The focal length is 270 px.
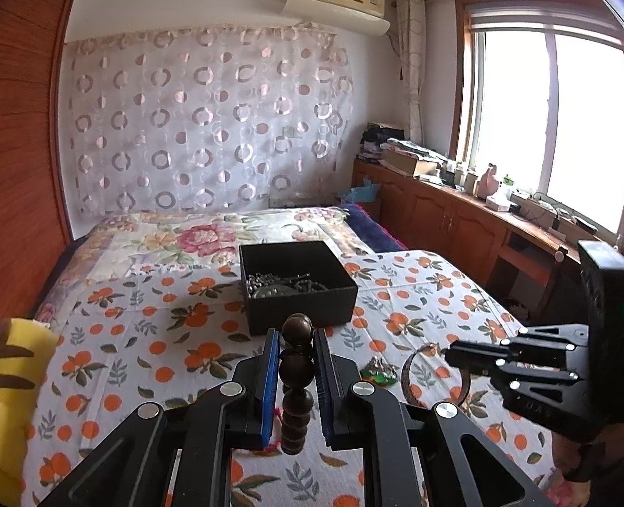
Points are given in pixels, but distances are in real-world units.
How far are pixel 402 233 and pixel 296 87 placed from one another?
1383 mm

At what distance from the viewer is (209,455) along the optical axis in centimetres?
4.7

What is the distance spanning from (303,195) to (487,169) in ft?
4.801

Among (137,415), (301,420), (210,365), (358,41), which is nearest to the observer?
(137,415)

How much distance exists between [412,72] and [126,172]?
238.1 centimetres

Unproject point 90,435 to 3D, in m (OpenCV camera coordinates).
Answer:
(-0.201, 0.164, 0.142)

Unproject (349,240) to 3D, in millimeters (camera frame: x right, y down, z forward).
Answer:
(177, -62, 1274)

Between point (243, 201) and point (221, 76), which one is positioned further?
point (243, 201)

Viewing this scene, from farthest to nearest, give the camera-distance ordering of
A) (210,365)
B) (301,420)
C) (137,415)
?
(210,365)
(301,420)
(137,415)

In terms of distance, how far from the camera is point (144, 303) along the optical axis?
322mm

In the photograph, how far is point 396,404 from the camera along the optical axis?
6.8 centimetres

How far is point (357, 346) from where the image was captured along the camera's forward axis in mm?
302

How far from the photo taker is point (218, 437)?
54 millimetres

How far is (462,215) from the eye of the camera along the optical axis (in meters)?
1.386

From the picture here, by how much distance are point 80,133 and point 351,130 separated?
7.280 feet

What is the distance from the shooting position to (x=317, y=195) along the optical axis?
7.569 ft

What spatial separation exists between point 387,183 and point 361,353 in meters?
1.877

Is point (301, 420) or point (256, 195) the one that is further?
point (256, 195)

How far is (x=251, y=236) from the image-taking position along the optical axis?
3.859ft

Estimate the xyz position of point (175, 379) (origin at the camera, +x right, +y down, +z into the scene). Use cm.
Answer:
(-13.6, 12.6, 22.8)

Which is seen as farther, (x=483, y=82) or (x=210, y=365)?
(x=483, y=82)

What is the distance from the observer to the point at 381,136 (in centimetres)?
204.6

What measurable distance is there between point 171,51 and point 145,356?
2112 millimetres
